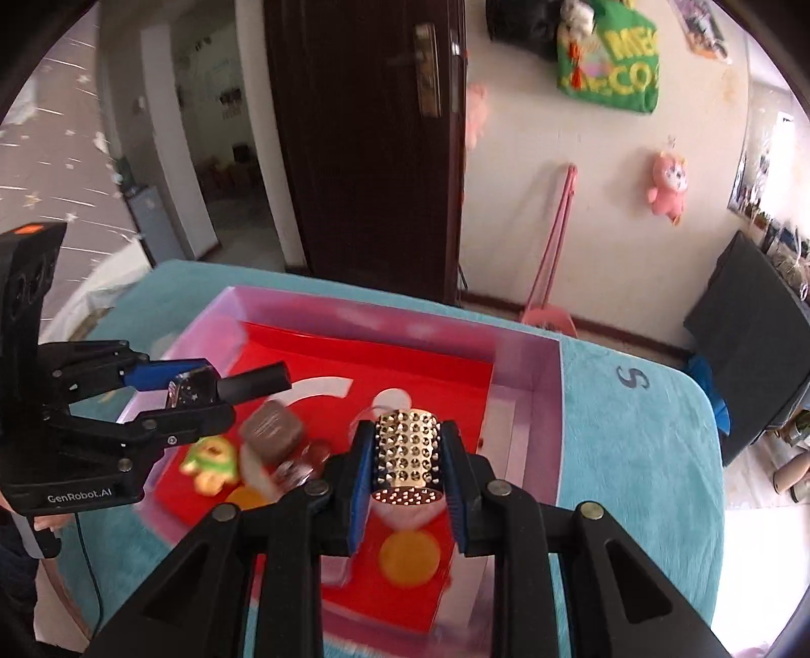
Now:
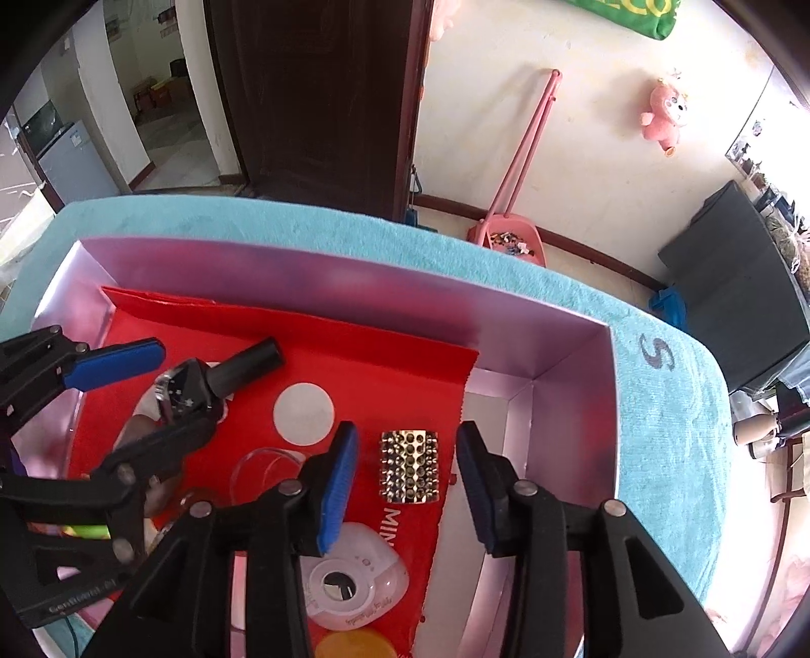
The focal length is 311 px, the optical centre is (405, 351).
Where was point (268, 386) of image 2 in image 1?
[369, 391]
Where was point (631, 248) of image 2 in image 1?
[659, 323]
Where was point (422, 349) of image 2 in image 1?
[462, 367]
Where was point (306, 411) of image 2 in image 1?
[393, 404]
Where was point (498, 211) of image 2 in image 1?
[535, 302]
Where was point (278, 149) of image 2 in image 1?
[342, 247]
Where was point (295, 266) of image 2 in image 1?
[398, 318]
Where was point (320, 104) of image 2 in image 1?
[379, 209]
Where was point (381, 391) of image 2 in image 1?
[438, 394]
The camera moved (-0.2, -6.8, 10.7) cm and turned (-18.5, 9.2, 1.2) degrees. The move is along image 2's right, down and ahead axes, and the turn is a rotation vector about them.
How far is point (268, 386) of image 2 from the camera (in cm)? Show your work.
In image 1: (369, 391)
Lens distortion: too large to triangulate
Estimated depth ≈ 15.0 cm
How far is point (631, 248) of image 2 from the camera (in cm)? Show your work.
In image 1: (659, 323)
Lens distortion: too large to triangulate
Estimated depth ≈ 102.7 cm
